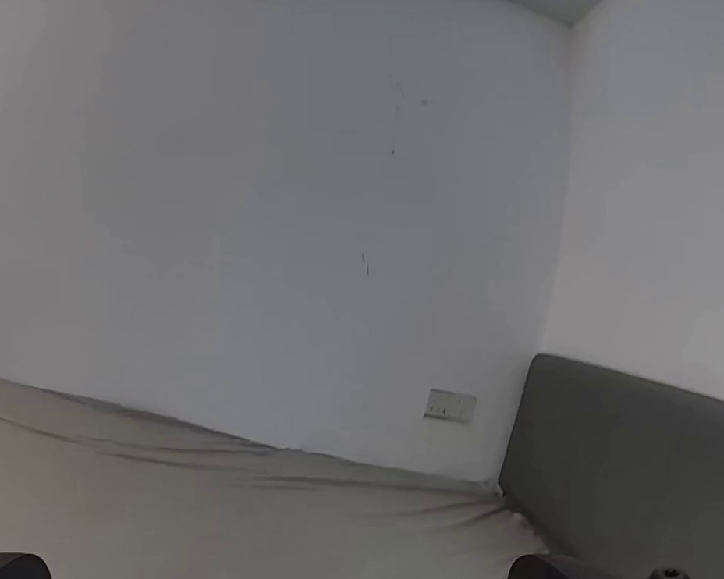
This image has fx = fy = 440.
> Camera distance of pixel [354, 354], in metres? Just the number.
1.424
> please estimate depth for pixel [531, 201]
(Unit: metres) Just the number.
1.533
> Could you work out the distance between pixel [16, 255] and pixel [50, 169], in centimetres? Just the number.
33.4
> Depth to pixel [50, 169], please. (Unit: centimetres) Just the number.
127.2
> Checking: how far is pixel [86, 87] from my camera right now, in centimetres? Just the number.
129.8
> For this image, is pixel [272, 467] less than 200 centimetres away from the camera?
Yes.
